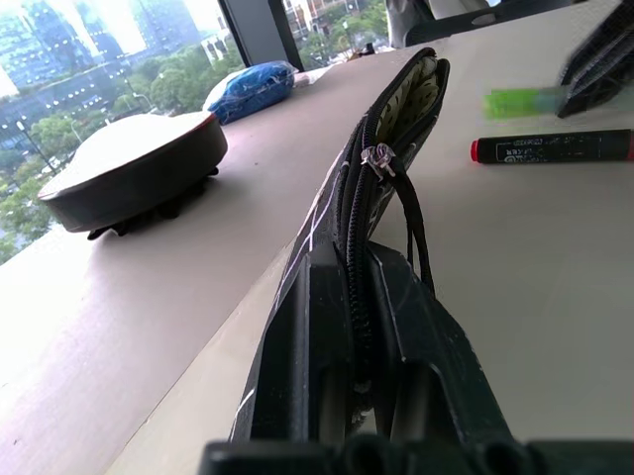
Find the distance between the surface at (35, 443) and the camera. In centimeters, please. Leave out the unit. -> 21
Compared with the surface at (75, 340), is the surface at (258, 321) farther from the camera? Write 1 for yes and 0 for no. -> 0
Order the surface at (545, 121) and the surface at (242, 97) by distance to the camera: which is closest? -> surface at (545, 121)
